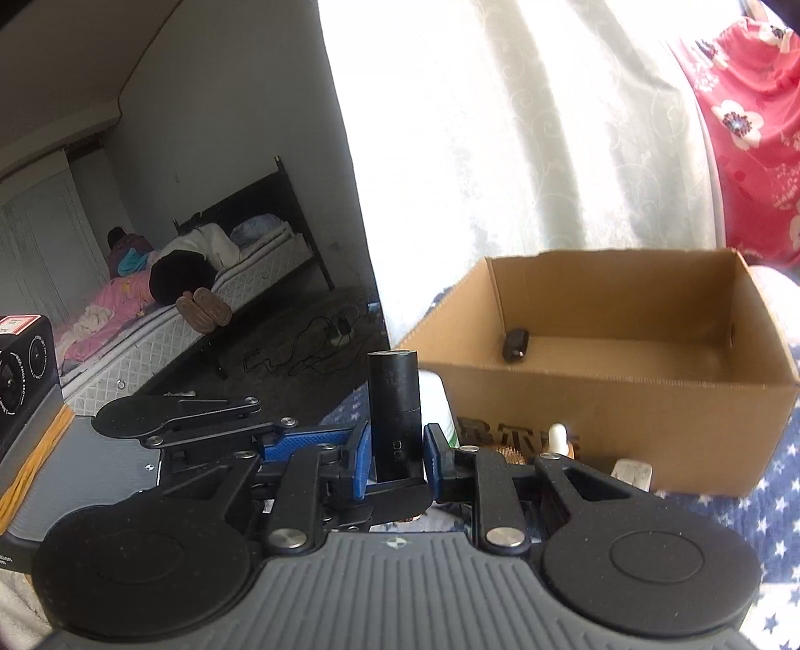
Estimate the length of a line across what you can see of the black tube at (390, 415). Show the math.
Actual size: about 1.8 cm
Edges: (370, 417), (421, 414)
Size in pixels = sqrt((421 - 370)^2 + (417 - 414)^2) = 51 px
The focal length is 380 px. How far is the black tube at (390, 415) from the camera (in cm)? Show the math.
Distance = focal length * actual size / size in pixels = 380 * 1.8 / 51 = 13.4 cm
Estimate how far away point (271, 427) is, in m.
0.165
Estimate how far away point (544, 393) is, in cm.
23.7
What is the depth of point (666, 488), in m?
0.217
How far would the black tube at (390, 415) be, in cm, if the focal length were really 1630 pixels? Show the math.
Distance = focal length * actual size / size in pixels = 1630 * 1.8 / 51 = 57.5 cm
